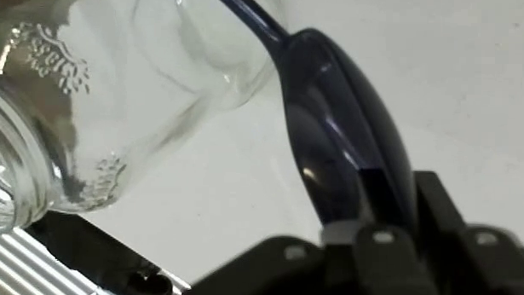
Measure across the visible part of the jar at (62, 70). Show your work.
True size: about 8.0 cm
Endpoints: (13, 5), (141, 174)
Apparent size = sqrt((141 - 13)^2 + (174 - 5)^2) = 212 px
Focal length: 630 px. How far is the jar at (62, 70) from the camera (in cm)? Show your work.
Depth = focal length * true size / apparent size = 630 * 8.0 / 212 = 23.8 cm
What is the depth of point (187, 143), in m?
0.41
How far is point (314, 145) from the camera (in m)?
0.17
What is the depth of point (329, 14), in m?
0.32
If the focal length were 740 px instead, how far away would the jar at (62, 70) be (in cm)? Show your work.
Depth = focal length * true size / apparent size = 740 * 8.0 / 212 = 27.9 cm
